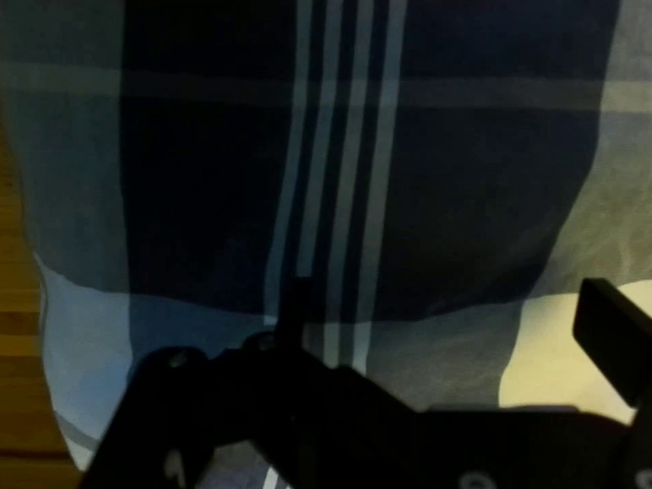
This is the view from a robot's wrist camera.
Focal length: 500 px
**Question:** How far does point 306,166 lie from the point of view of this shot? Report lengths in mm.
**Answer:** 172 mm

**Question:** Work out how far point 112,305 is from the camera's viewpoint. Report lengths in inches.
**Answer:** 7.9 in

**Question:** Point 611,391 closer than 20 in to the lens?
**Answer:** Yes

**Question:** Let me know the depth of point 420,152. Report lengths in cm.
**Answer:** 16.5 cm

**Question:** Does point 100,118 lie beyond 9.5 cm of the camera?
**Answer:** Yes

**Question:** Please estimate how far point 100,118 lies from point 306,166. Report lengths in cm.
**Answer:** 7.7 cm

